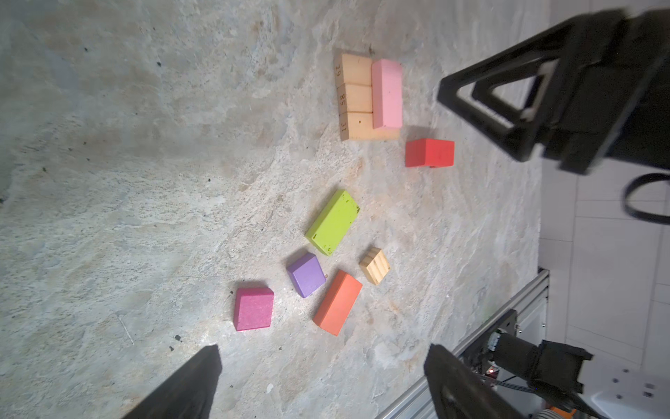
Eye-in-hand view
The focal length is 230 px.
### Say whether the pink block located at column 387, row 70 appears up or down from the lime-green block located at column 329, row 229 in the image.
up

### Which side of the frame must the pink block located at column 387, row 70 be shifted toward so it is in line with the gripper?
left

